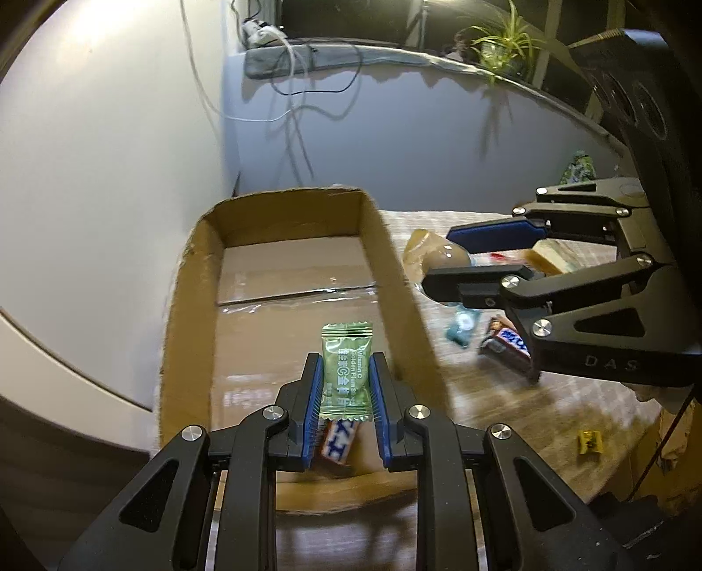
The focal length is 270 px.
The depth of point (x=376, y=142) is 63.1 centimeters.
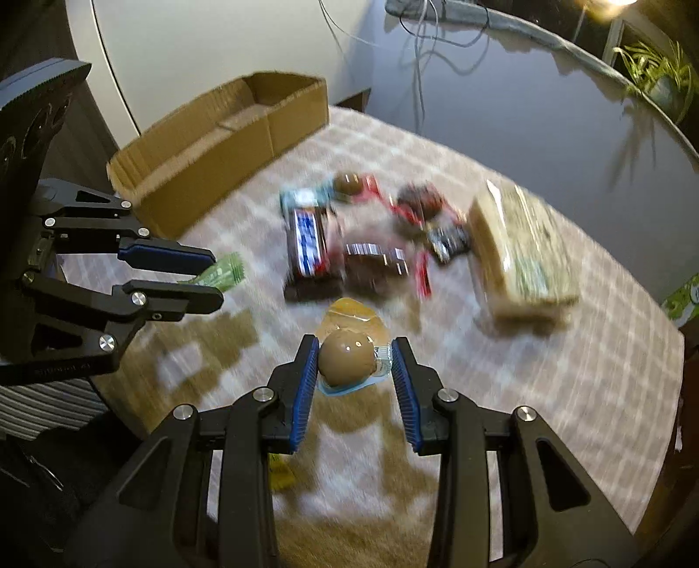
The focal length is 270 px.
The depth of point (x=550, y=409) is 14.0 centimeters.
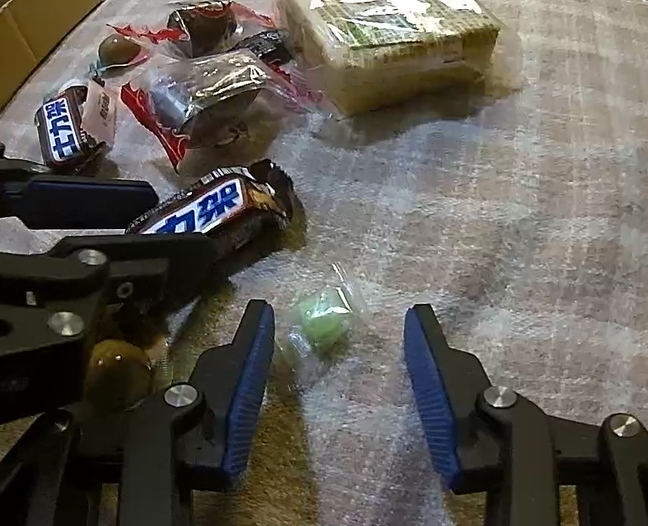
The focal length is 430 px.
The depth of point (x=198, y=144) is 15.5 centimeters.
